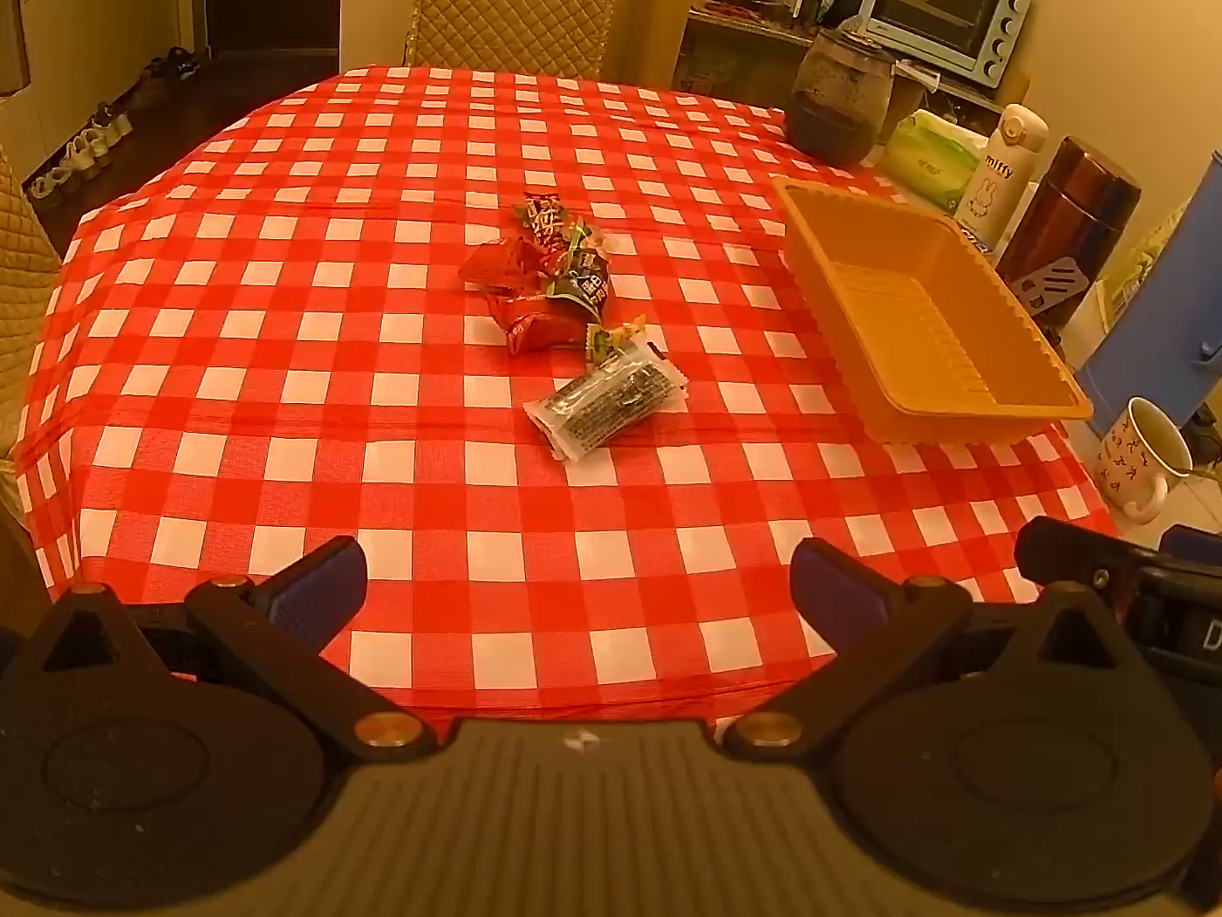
[request] If paper is unrolled rightward across the image from beyond both, which of the white bottle at 991,196 or the small red snack packet at 531,318 vanishes under it second?
(A) the small red snack packet
(B) the white bottle
[reply] B
[request] Explaining to a person looking back at the camera: is the white bottle at 991,196 on their right or left relative to the small red snack packet at 531,318?
(A) left
(B) right
[reply] A
[request] If this scene were split into depth-ordered layers for compositing, would the layer for the white bottle at 991,196 sit above the layer for the small red snack packet at 531,318?
(A) yes
(B) no
[reply] B
[request] If the camera's view of one object were obstructed by the other after lining them up, which would be getting obstructed, the white bottle at 991,196 or the small red snack packet at 531,318?
(A) the small red snack packet
(B) the white bottle
[reply] B
